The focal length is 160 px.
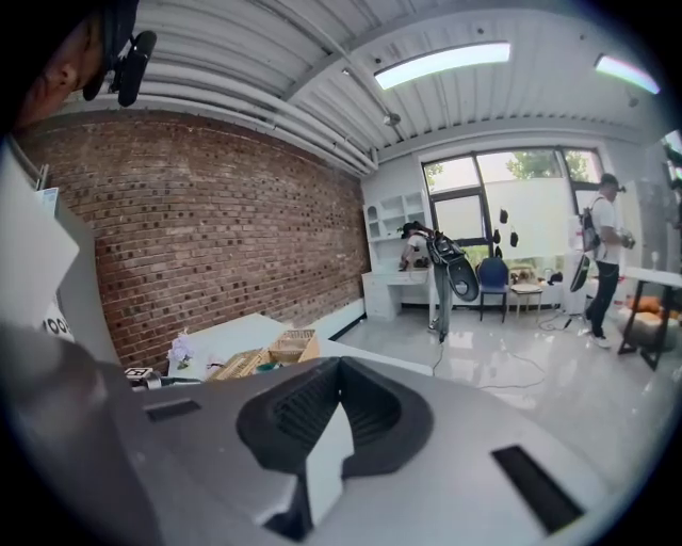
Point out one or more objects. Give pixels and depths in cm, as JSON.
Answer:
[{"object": "box", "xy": [265, 355], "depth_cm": 41.1}]

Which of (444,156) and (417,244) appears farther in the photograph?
(444,156)

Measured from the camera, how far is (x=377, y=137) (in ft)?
6.629

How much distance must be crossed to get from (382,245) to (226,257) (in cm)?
223.9

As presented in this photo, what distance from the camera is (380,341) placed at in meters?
1.829

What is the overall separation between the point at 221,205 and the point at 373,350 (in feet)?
6.595

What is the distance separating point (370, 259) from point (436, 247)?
1439 millimetres

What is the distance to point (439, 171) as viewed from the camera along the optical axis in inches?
87.38

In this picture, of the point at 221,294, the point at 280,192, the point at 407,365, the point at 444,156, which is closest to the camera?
the point at 407,365

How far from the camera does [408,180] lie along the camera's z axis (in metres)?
2.299

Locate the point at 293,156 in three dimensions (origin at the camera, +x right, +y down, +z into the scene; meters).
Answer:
(-0.570, -1.376, 1.587)

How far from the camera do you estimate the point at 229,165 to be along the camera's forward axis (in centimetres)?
105.7

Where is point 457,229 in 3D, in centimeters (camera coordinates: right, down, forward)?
(190.7, -74.3, 229.7)

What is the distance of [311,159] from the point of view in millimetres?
1815

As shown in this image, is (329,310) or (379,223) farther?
(379,223)

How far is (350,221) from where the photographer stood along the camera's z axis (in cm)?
242.6

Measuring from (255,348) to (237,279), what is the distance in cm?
77.2

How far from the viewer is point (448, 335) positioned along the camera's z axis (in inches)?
65.57
